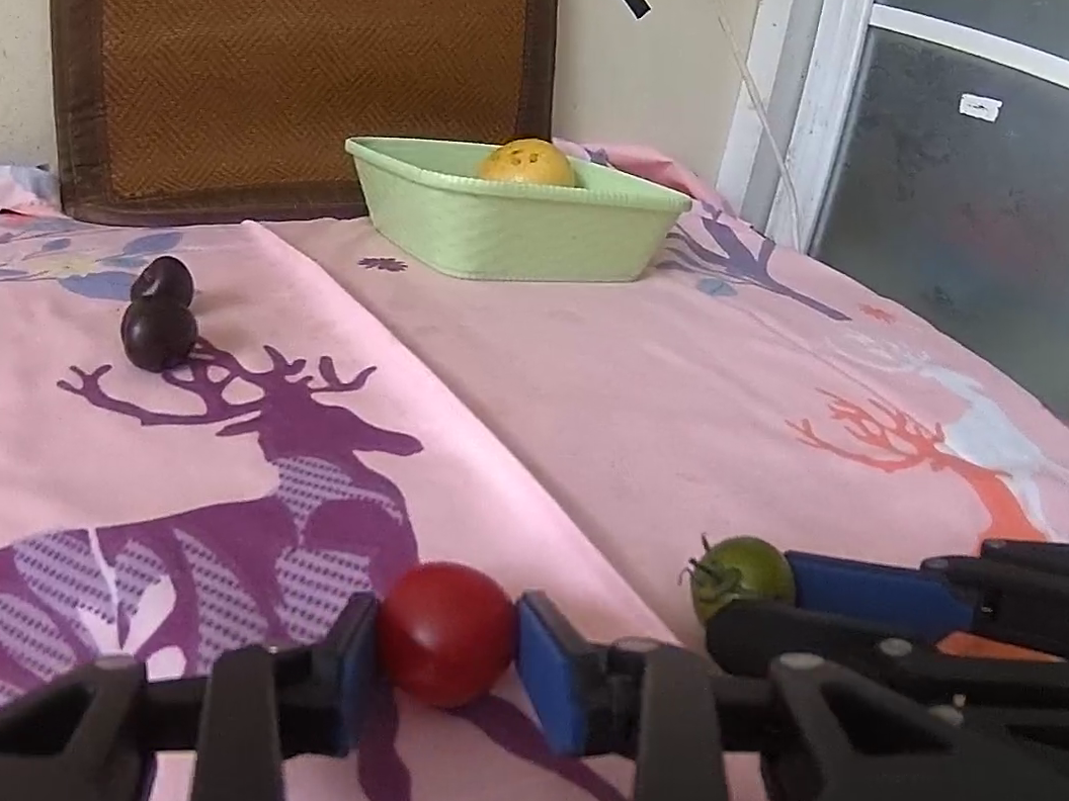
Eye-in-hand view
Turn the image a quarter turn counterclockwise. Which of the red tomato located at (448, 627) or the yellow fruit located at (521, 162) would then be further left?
The yellow fruit.

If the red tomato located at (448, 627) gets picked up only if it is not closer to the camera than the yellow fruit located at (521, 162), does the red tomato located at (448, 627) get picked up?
No.

